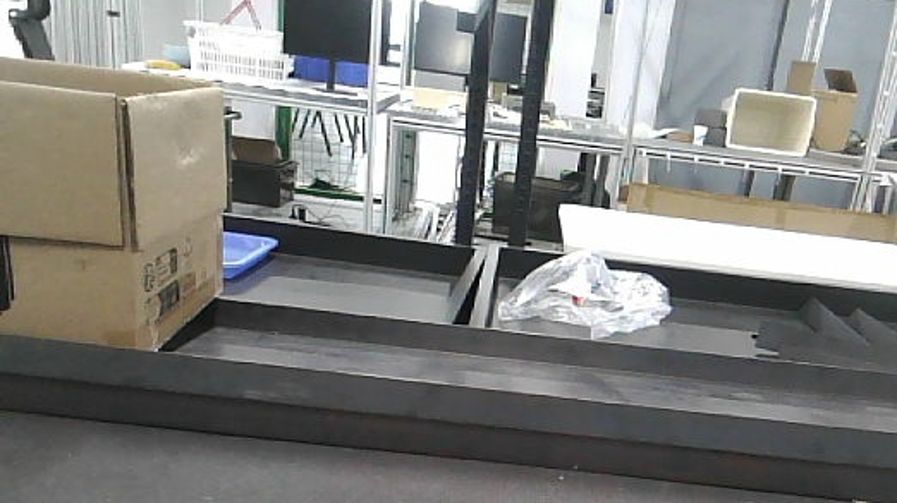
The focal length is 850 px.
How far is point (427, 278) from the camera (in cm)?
170.3
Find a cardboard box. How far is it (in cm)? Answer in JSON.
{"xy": [650, 199], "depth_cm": 332.1}
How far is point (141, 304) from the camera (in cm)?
81.4
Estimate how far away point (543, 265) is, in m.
1.74
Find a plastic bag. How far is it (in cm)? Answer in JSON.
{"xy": [578, 290], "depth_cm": 153.0}
